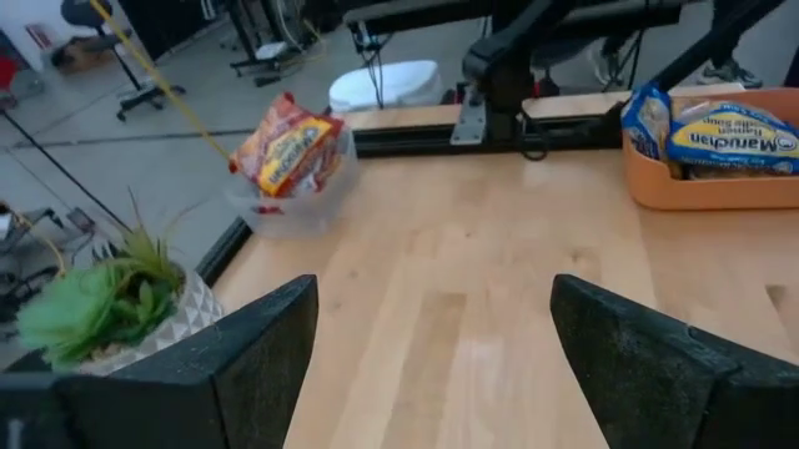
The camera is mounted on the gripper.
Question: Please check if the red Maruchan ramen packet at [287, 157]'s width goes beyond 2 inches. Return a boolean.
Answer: True

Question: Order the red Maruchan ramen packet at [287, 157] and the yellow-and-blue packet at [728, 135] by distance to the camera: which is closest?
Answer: yellow-and-blue packet

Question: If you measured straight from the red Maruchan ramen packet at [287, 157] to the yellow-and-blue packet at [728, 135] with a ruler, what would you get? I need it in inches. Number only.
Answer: 20.3

